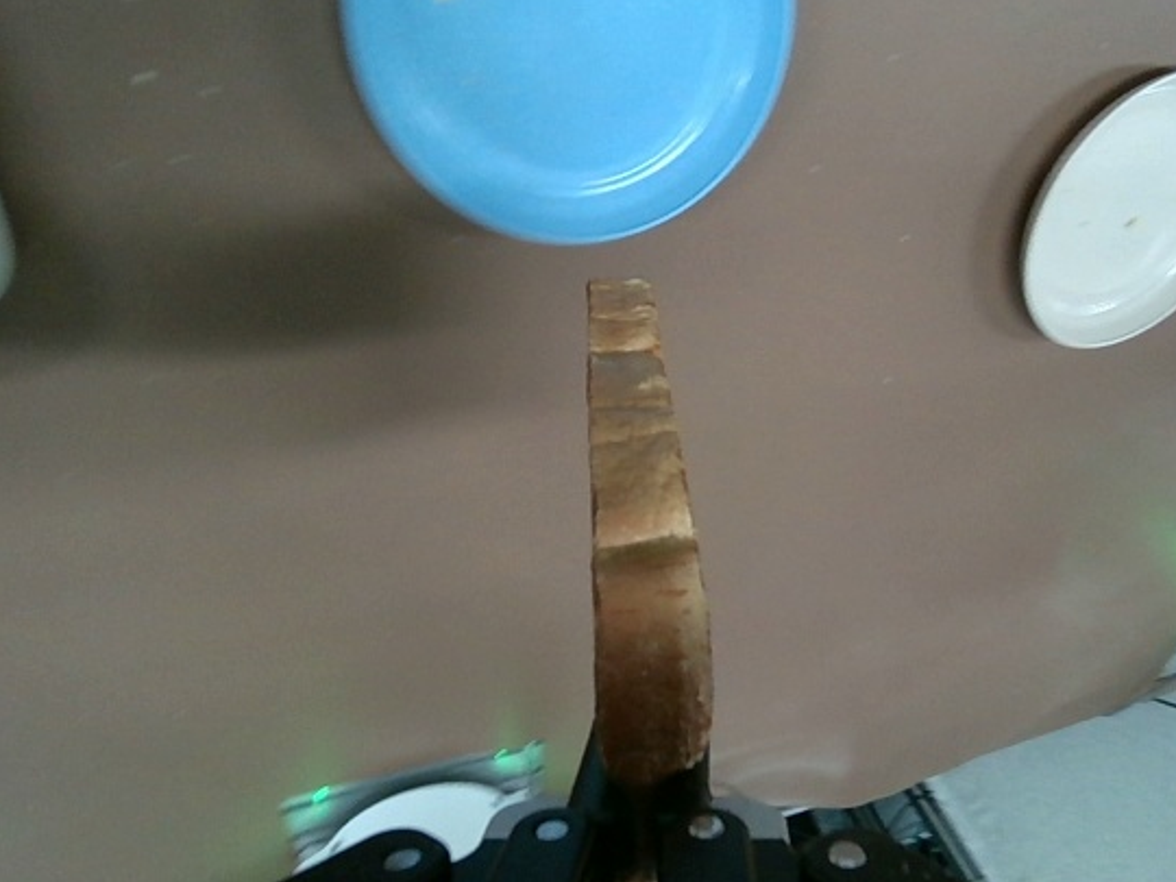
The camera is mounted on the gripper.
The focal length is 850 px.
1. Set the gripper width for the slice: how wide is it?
roughly 0.014 m
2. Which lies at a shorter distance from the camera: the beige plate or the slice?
the slice
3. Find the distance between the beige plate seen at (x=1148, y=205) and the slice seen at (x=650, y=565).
roughly 0.602 m
